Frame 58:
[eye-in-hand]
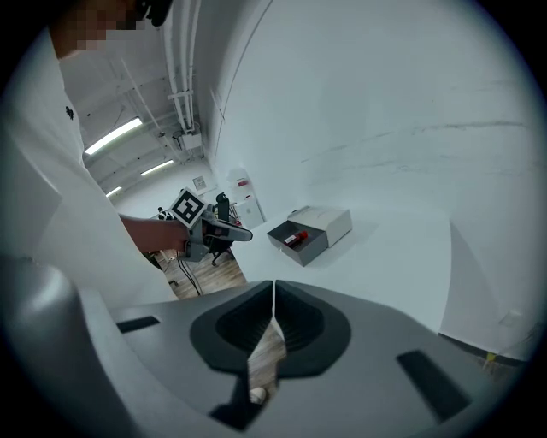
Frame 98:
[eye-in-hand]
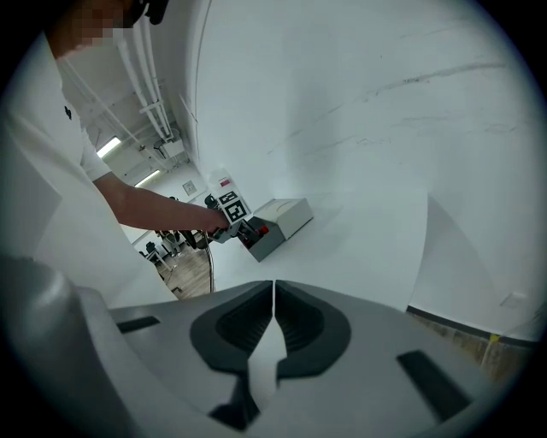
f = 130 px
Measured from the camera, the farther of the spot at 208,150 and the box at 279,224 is the spot at 208,150.
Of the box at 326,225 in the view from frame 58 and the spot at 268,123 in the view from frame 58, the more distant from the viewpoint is the spot at 268,123 in the view from frame 58.
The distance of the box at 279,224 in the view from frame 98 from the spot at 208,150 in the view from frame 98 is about 189.4 cm.
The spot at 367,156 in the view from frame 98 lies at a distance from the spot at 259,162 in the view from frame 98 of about 68.2 cm.
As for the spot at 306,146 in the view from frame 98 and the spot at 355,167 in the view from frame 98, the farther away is the spot at 306,146 in the view from frame 98.
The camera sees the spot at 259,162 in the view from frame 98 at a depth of 84.8 cm.
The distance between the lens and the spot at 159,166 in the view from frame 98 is 299.3 cm.
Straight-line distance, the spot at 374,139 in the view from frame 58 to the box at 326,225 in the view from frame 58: 36.3 cm.
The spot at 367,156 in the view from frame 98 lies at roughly 32.4 cm from the camera.
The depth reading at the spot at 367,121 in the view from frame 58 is 33.3 cm.
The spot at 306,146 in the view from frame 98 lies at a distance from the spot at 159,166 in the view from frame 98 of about 457.8 cm.
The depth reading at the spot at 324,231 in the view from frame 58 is 36.0 cm.
